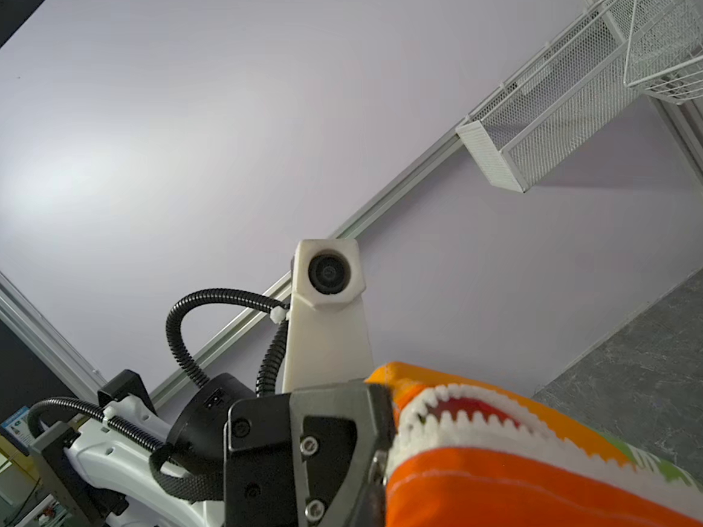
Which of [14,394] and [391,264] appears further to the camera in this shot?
[14,394]

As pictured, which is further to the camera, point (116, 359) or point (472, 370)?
point (116, 359)

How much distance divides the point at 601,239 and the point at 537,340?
192 mm

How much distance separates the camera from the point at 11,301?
75.2cm

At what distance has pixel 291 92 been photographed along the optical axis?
66.8 cm

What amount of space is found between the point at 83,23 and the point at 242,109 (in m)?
0.271

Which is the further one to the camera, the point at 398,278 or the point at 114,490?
the point at 398,278

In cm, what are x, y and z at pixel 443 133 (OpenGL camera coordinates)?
(14.7, 18.8, -62.5)

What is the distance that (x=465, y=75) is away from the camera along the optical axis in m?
0.633

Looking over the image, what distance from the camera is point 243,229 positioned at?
706 mm

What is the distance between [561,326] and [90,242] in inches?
32.26

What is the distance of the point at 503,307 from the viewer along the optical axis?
683 millimetres

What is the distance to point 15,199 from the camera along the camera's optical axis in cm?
73.6

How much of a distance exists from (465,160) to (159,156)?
0.502 metres

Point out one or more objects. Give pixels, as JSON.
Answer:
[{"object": "white zipper", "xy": [461, 421]}]

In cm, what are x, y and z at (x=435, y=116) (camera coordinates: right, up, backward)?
(13.8, 22.0, -64.7)

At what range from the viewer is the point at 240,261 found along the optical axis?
71.4cm

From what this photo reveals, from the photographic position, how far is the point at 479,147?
561 millimetres
